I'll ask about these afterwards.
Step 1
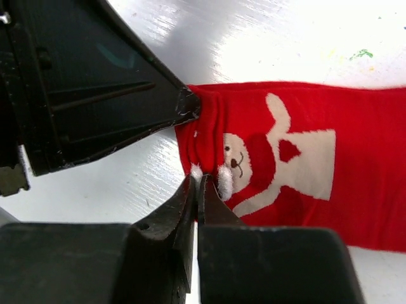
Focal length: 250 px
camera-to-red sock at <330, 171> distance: 5.1 in
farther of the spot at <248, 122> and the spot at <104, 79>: the spot at <248, 122>
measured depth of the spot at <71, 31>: 3.4 in
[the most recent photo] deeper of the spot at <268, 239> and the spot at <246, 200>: the spot at <246, 200>
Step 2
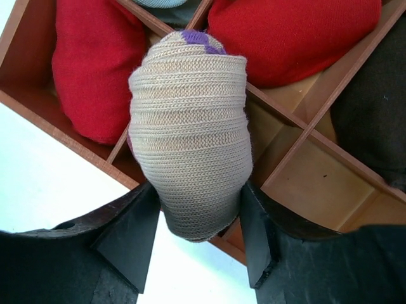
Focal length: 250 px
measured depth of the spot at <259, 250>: 3.3 in
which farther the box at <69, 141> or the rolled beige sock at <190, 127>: the box
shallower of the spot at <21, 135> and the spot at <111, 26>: the spot at <111, 26>
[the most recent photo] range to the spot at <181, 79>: 3.9 in
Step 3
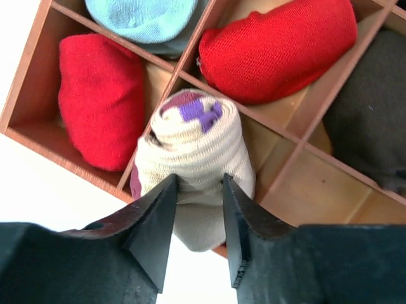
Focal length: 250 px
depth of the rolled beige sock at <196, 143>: 4.9 in
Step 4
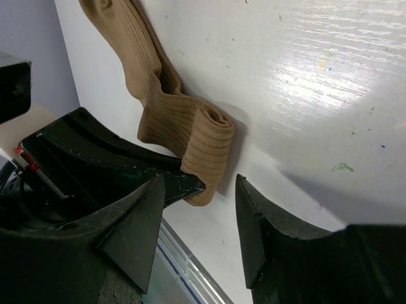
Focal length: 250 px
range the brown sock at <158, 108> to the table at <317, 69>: 5.4 in
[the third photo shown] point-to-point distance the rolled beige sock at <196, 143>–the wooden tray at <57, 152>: 3.9 in
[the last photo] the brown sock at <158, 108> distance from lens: 8.6 in
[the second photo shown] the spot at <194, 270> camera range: 8.3 in
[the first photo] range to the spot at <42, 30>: 3.1 in
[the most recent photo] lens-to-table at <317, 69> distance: 4.6 in
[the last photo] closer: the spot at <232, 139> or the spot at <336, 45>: the spot at <336, 45>
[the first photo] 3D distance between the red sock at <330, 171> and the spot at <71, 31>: 5.2 in
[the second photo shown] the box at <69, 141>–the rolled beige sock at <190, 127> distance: 3.5 in
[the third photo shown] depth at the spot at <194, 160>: 5.0 in
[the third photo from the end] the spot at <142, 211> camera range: 4.2 in
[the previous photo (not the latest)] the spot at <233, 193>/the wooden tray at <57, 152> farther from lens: the wooden tray at <57, 152>
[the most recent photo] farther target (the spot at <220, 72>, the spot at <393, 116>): the spot at <220, 72>
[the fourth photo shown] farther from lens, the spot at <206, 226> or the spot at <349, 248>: the spot at <206, 226>
